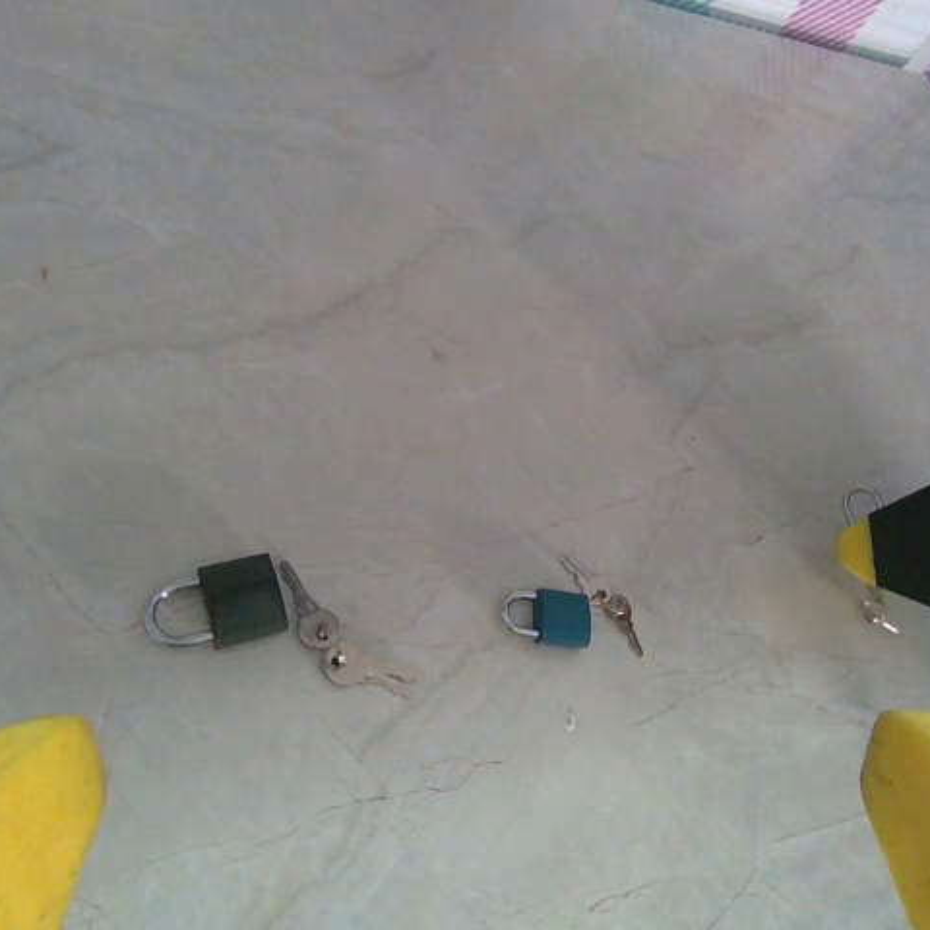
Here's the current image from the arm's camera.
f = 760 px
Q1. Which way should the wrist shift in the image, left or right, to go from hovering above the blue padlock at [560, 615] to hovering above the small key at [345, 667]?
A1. Left

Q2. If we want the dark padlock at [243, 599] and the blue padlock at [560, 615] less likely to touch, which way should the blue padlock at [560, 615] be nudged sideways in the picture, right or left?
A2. Right

